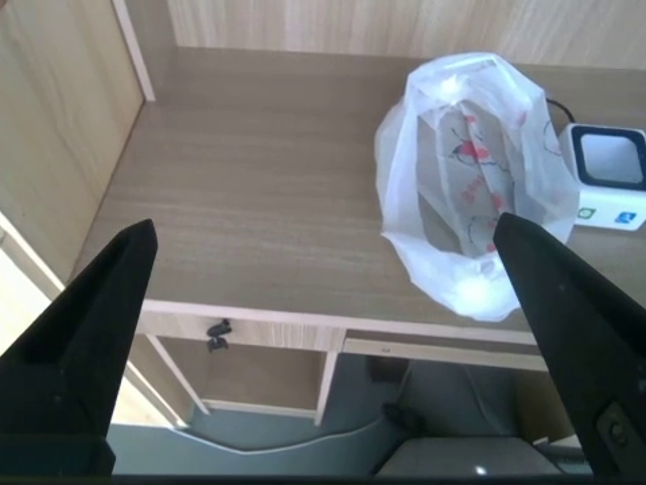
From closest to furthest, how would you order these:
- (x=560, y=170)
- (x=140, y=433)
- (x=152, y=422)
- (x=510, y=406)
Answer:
(x=560, y=170) < (x=152, y=422) < (x=140, y=433) < (x=510, y=406)

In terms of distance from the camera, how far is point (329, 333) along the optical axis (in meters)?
0.564

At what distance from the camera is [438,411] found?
3.689ft

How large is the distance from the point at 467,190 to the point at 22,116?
501mm

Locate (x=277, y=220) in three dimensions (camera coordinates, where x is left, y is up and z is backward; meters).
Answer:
(0.055, 0.026, -0.548)

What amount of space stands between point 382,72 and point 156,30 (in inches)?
13.86

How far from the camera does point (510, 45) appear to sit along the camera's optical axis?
724 mm

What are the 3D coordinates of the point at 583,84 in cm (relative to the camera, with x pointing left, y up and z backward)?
(-40.1, 24.5, -73.5)

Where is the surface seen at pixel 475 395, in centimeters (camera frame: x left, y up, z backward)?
(-38.2, -38.5, -115.7)

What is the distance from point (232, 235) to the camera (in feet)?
1.740

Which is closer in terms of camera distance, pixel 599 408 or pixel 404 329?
pixel 599 408

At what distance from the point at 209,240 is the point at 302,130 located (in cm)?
22.4

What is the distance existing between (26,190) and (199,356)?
62.0cm

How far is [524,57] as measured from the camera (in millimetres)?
742

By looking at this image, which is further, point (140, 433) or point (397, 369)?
point (397, 369)

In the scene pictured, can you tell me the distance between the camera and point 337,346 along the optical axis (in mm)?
601

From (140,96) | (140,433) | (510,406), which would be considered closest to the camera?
(140,96)

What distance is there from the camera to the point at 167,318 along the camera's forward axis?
21.52 inches

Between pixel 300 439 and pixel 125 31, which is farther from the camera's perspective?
pixel 300 439

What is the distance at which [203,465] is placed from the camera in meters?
1.024

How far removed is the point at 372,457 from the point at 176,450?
18.20 inches

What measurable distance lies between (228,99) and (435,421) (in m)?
0.887

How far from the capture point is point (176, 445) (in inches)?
40.97
